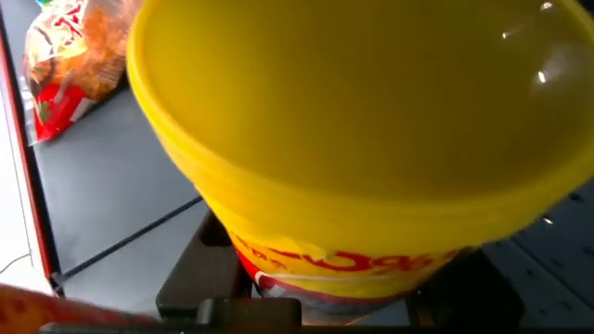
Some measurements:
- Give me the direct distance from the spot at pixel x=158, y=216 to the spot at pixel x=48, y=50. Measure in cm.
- 21.2 cm
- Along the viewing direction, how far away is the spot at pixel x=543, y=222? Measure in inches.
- 7.0 in
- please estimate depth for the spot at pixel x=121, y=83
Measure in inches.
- 15.1 in
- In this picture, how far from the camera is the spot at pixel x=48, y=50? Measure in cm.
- 31.3 cm
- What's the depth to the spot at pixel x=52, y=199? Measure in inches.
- 11.5 in
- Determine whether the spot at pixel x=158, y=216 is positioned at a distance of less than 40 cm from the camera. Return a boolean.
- True
